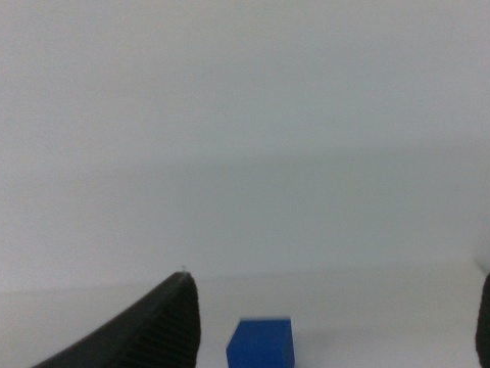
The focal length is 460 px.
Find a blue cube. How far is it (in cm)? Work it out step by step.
Location: (260, 346)
Edge pixels: (229, 343), (292, 343)
Span in pixels = 292 - 229 = 63 px
True span ≈ 5.9 cm
Depth = focal length * true span / span in pixels = 460 * 5.9 / 63 = 43.1 cm
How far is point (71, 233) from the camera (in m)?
0.649
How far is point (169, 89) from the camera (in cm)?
59.4
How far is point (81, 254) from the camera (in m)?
0.657
